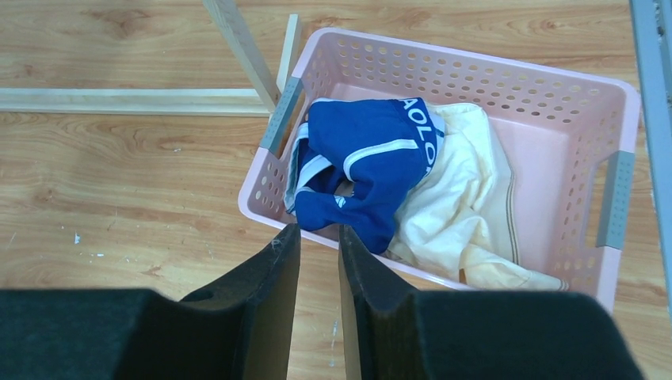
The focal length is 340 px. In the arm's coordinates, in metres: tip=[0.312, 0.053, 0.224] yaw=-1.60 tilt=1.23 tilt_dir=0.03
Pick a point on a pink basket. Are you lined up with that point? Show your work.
Pink basket: at (563, 114)
Going straight down, the gripper lands at: (359, 278)
Offset right in the picture ≈ 0.209 m
Offset up in the picture ≈ 0.151 m
Picture right, in the arm's axes = (cos(yaw), sin(yaw)) = (cos(-1.60), sin(-1.60)) = (-0.029, -1.000)
Picture up, in the arm's axes = (-sin(yaw), cos(yaw)) = (1.000, -0.029)
Move = offset right × picture right + offset up × picture up = 0.209 × (-0.029, -1.000) + 0.151 × (1.000, -0.029) = (0.145, -0.213) m
Target = tip + move = (0.312, 0.053) + (0.145, -0.213) = (0.457, -0.160) m
Length of the move = √(0.145² + (-0.213)²) = 0.258 m
Lined up (within 0.02 m)? 0.258 ≥ 0.02, so no
